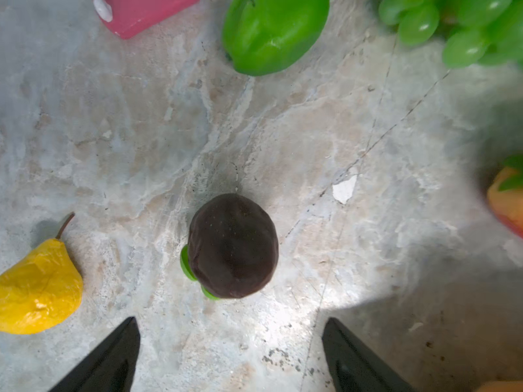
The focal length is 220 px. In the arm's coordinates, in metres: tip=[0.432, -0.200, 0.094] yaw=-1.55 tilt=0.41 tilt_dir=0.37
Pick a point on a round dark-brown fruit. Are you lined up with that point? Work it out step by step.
Round dark-brown fruit: pixel (233, 245)
Going straight down, the gripper lands at: (236, 291)
Offset right in the image: about -0.001 m
Offset up in the image: about 0.025 m
Image right, in the arm's axes = (cos(yaw), sin(yaw)) = (cos(-1.55), sin(-1.55)) = (0.021, -1.000)
Image up, in the arm's axes = (-sin(yaw), cos(yaw)) = (1.000, 0.021)
Move = offset right * image right + offset up * image up = -0.001 * (0.021, -1.000) + 0.025 * (1.000, 0.021) = (0.025, 0.002) m
New position = tip + move = (0.432, -0.200) + (0.025, 0.002) = (0.457, -0.198) m
Length of the move = sqrt(0.025^2 + 0.002^2) = 0.025 m
Lined up (within 0.02 m)? 0.025 >= 0.02, so no
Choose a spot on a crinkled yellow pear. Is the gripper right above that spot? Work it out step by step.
Crinkled yellow pear: pixel (33, 288)
Going straight down, the gripper lands at: (236, 291)
Offset right in the image: about -0.146 m
Offset up in the image: about -0.012 m
Image right, in the arm's axes = (cos(yaw), sin(yaw)) = (cos(-1.55), sin(-1.55)) = (0.021, -1.000)
Image up, in the arm's axes = (-sin(yaw), cos(yaw)) = (1.000, 0.021)
Move = offset right * image right + offset up * image up = -0.146 * (0.021, -1.000) + (-0.012) * (1.000, 0.021) = (-0.015, 0.146) m
New position = tip + move = (0.432, -0.200) + (-0.015, 0.146) = (0.417, -0.054) m
Length of the move = sqrt((-0.015)^2 + 0.146^2) = 0.147 m
Lined up (within 0.02 m)? 0.147 >= 0.02, so no
